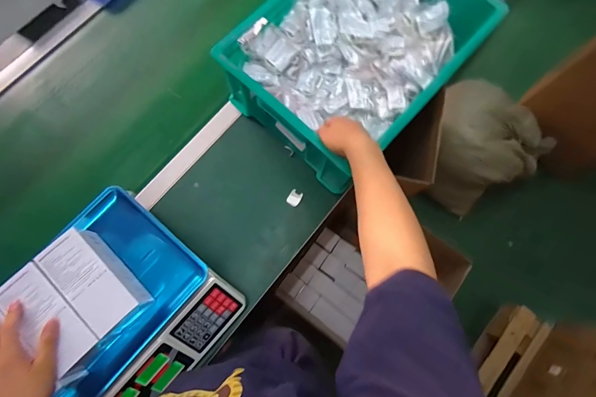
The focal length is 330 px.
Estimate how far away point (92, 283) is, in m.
0.484
